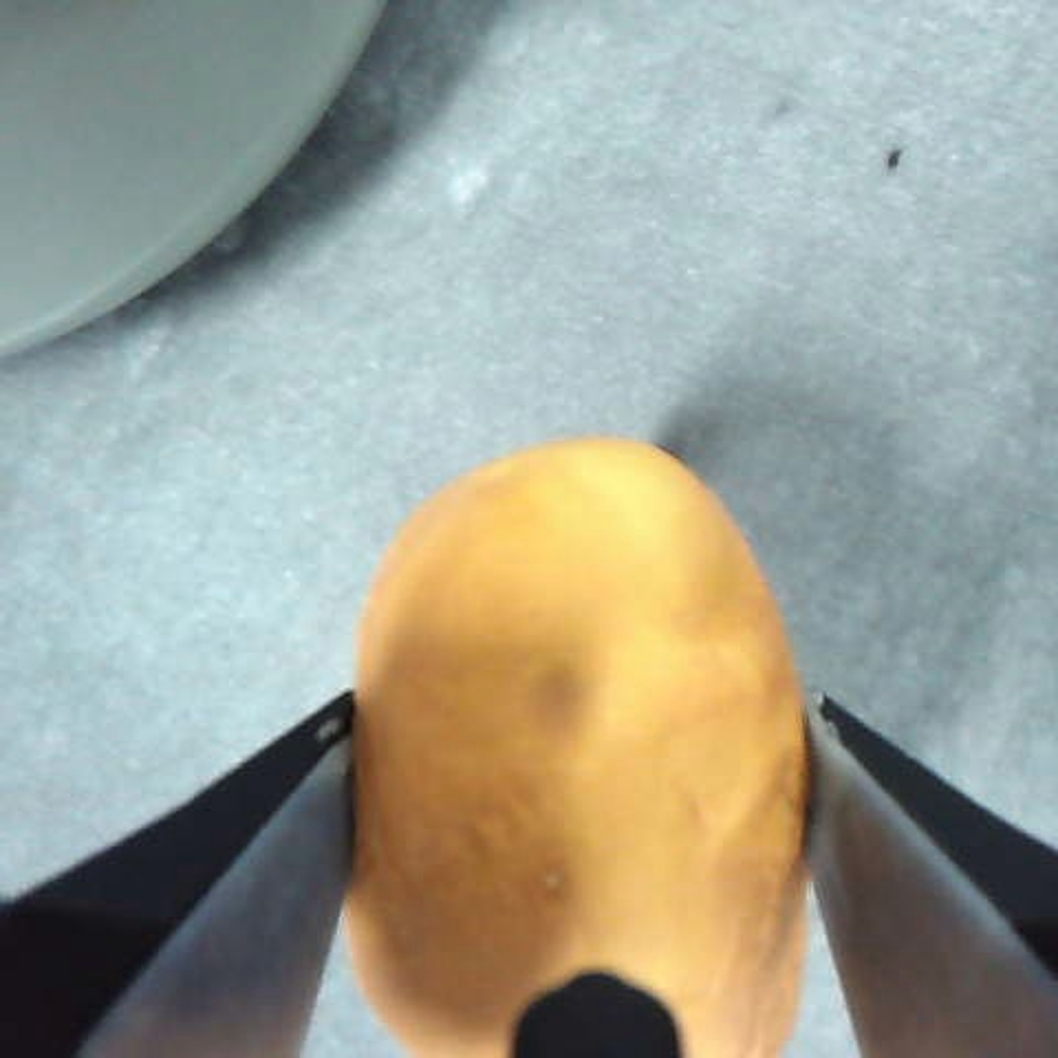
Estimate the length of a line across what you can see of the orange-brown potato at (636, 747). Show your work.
Physical size ≈ 5.2 cm
Opposite edges: (354, 745), (802, 749)
Size in the image = √((802 − 354)² + (749 − 745)²) = 448 px
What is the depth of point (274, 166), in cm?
19.3
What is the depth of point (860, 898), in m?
0.108
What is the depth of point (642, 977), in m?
0.095
